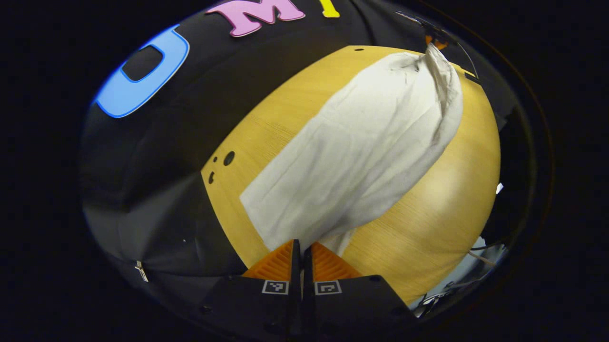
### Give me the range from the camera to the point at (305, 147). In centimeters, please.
About 30.4 cm.

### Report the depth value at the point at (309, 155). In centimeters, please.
29.1 cm or so.

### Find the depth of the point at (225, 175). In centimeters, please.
Close to 40.7 cm.

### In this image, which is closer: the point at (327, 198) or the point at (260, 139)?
Looks like the point at (327, 198).

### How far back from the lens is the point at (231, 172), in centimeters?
That's 39.6 cm.

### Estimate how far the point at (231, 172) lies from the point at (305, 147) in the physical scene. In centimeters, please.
approx 23.4 cm

